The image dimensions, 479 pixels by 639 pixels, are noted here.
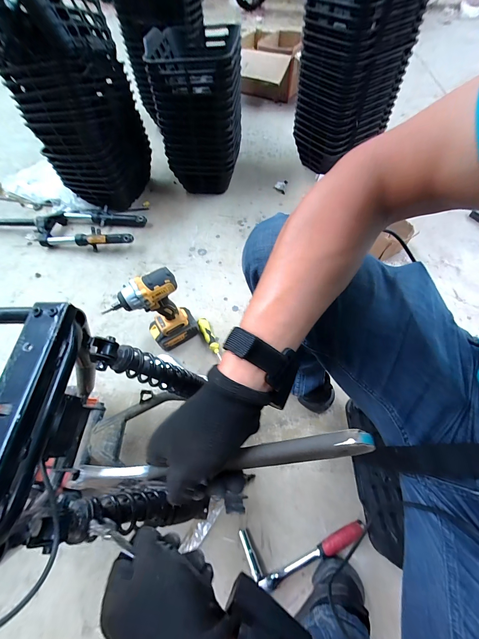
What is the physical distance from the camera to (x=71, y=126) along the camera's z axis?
0.80 metres

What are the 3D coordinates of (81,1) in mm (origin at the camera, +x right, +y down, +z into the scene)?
(-456, -915, 741)

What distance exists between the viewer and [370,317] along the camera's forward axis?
0.968 feet

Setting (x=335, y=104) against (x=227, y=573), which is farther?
(x=335, y=104)

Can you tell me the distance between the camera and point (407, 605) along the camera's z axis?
0.29 meters

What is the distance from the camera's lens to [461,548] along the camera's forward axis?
273mm

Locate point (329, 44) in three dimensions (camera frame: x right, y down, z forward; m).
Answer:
(0.288, -0.882, 0.828)

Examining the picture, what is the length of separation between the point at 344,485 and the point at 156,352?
0.57m

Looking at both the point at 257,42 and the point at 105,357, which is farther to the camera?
the point at 257,42

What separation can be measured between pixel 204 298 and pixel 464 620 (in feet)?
2.50

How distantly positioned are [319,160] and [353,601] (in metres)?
1.30

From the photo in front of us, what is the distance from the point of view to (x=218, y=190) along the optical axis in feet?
3.55

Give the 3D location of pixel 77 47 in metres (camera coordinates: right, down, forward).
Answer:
(-0.456, -0.768, 0.726)

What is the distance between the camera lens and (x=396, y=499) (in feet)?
1.47

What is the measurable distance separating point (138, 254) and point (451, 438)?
37.71 inches

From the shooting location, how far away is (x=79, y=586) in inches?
19.35

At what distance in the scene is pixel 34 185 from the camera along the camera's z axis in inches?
45.20

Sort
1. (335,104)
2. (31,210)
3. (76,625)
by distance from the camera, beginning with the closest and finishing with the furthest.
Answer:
1. (76,625)
2. (335,104)
3. (31,210)

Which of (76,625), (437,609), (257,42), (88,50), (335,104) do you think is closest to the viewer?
(437,609)

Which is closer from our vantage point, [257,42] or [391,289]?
[391,289]

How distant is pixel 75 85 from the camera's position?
28.99 inches

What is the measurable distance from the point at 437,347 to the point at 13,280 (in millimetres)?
1209

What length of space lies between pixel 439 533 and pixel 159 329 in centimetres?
62.9
